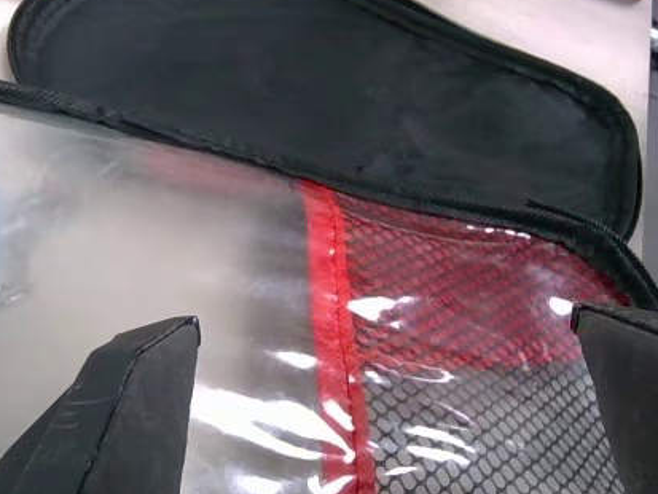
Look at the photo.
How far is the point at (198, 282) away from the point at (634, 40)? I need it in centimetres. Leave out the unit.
27.7

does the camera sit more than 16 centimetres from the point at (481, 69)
Yes.

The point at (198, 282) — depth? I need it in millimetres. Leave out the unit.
198

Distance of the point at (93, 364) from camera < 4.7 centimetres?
No.

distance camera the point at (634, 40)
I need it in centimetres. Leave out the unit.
33.9

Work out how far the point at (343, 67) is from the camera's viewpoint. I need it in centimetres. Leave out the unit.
28.1

